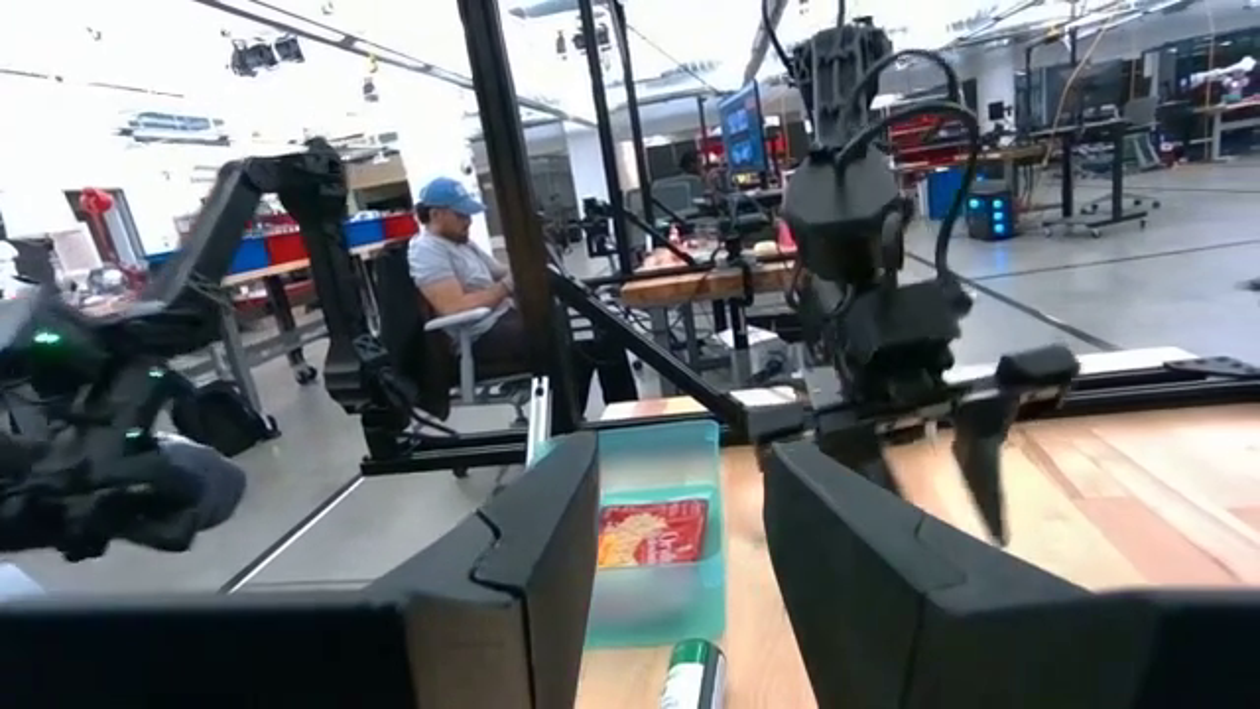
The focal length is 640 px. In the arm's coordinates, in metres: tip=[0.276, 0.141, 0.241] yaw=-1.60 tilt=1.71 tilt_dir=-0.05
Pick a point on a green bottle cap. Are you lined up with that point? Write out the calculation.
Green bottle cap: at (692, 652)
Where the gripper would land, going straight down: below the image
Gap right in the image ~ -0.012 m
Gap up in the image ~ 0.251 m
Image right, in the arm's axes = (cos(yaw), sin(yaw)) = (cos(-1.60), sin(-1.60)) = (-0.029, -1.000)
Image up, in the arm's axes = (-sin(yaw), cos(yaw)) = (1.000, -0.029)
Move = gap right * image right + gap up * image up = -0.012 * (-0.029, -1.000) + 0.251 * (1.000, -0.029) = (0.251, 0.005) m
New position = tip + move = (0.276, 0.141) + (0.251, 0.005) = (0.527, 0.146) m
Length of the move = sqrt(0.251**2 + 0.005**2) = 0.251 m
Lined up (within 0.02 m)? 0.251 >= 0.02, so no
